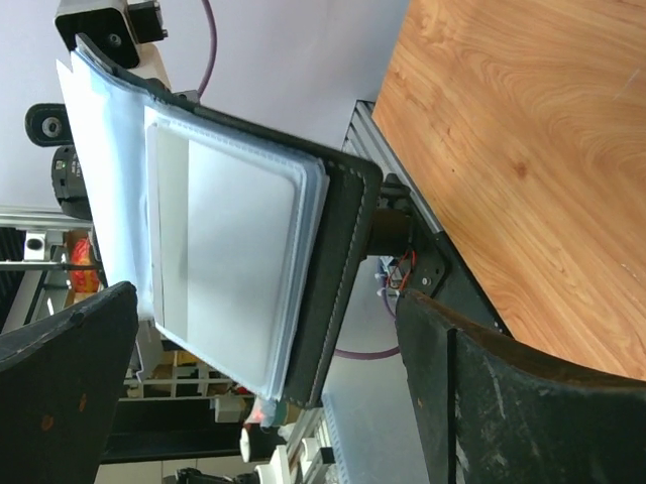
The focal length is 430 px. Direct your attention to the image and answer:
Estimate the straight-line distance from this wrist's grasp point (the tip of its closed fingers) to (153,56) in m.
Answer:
0.217

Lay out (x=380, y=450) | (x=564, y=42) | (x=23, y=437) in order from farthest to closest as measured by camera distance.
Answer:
(x=380, y=450) > (x=564, y=42) > (x=23, y=437)

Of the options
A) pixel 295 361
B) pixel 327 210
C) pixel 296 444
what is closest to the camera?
pixel 327 210

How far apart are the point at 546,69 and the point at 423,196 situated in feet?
0.686

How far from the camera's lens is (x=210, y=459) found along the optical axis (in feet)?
14.913

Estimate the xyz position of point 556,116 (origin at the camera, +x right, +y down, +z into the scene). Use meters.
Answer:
(0.192, -0.104, 0.373)

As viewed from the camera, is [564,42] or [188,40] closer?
[564,42]

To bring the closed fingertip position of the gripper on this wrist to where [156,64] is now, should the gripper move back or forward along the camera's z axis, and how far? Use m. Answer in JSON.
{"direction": "forward", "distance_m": 0.135}

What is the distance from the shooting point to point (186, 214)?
0.133m

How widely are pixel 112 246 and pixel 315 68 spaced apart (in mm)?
628

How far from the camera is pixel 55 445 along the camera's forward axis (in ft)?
0.296

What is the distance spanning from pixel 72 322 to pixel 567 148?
1.240 feet

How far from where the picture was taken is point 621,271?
317 mm

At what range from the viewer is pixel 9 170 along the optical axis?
714 millimetres

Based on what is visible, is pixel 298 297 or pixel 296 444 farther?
pixel 296 444

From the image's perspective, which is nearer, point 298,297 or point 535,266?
point 298,297

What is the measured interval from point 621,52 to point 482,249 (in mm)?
199

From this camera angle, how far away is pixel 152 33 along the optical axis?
0.269 metres

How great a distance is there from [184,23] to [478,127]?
45.5 centimetres

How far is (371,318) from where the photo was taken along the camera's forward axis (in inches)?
26.99

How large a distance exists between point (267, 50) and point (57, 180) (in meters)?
0.461

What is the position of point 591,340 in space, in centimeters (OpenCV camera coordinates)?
(19.6, 7.2, 33.5)

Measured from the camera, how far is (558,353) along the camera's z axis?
363 mm

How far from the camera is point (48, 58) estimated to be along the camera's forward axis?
23.87 inches

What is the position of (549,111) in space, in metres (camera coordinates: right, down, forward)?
(0.190, -0.110, 0.381)

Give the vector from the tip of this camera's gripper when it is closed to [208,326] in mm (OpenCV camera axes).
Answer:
(-21, 13, 2)

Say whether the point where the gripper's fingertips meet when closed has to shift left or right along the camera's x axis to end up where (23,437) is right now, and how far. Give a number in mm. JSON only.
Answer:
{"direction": "left", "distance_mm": 39}
